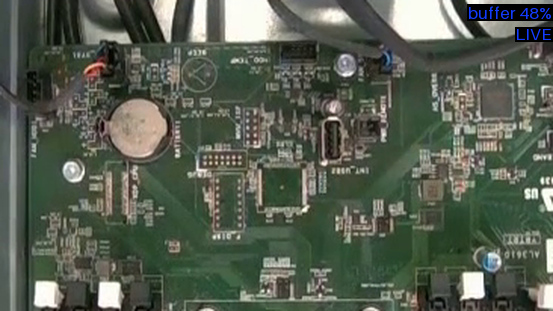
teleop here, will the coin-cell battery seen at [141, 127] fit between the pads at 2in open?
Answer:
yes
